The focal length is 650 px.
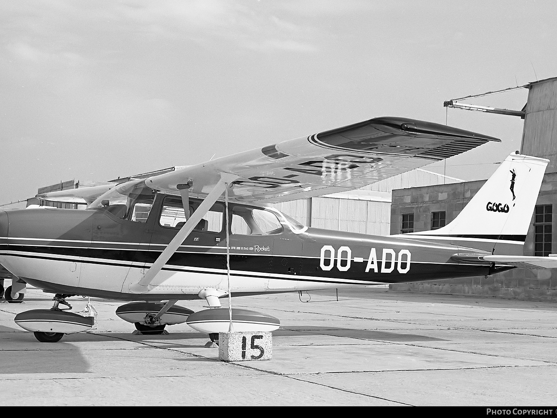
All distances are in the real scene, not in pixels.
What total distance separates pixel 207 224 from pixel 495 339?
15.0 feet

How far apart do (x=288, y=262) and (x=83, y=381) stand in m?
4.46

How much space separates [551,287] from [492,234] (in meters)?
15.8

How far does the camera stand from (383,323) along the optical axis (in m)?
12.6

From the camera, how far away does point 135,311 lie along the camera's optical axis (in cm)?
950

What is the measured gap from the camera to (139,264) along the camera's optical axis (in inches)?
336

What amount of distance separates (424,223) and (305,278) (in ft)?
71.3

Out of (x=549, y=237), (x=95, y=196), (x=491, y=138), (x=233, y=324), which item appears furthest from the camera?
(x=549, y=237)

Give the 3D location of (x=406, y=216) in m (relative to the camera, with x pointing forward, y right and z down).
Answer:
(31.49, 6.18, 0.35)

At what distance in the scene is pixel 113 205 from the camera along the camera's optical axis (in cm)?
869

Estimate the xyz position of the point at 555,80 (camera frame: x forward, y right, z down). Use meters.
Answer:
(32.99, 14.01, -6.51)

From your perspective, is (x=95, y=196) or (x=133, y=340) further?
(x=95, y=196)

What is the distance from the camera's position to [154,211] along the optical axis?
872cm

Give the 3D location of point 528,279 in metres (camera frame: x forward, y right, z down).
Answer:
(25.50, 9.78, 2.74)

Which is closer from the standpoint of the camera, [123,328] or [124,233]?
[124,233]

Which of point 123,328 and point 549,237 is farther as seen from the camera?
point 549,237

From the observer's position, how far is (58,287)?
8269 millimetres

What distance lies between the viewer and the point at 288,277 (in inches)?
369

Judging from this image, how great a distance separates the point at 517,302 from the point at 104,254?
59.5ft

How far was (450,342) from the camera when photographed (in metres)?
9.24

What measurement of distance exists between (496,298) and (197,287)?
1982 cm

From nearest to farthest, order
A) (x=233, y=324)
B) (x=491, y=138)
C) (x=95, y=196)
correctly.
(x=491, y=138), (x=233, y=324), (x=95, y=196)

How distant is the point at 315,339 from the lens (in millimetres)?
9337
